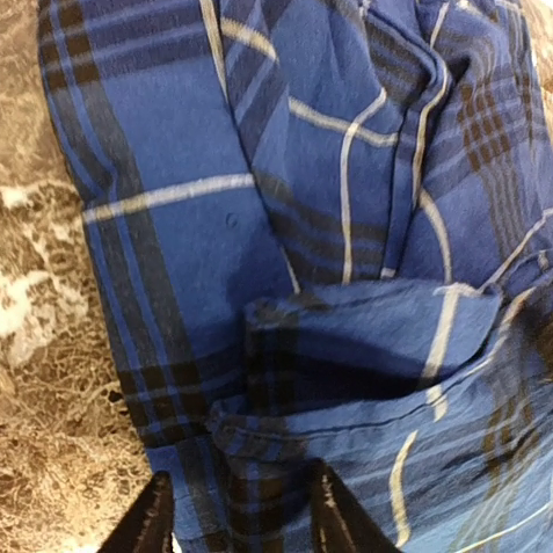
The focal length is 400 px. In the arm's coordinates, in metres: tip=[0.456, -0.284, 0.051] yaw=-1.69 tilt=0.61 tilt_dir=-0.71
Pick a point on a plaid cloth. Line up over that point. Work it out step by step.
Plaid cloth: pixel (315, 176)
Spot straight below the gripper: (243, 487)
Offset right in the picture ≈ 0.035 m
Offset up in the picture ≈ 0.090 m
Picture right, in the arm's axes = (cos(yaw), sin(yaw)) = (cos(-1.69), sin(-1.69)) = (-0.119, -0.993)
Picture up, in the arm's axes = (-sin(yaw), cos(yaw)) = (0.993, -0.119)
Move = offset right × picture right + offset up × picture up = 0.035 × (-0.119, -0.993) + 0.090 × (0.993, -0.119) = (0.085, -0.045) m
New position = tip + move = (0.456, -0.284) + (0.085, -0.045) = (0.541, -0.329) m
Length of the move = √(0.085² + (-0.045)²) = 0.096 m
Already lined up (within 0.02 m)? 0.096 ≥ 0.02, so no
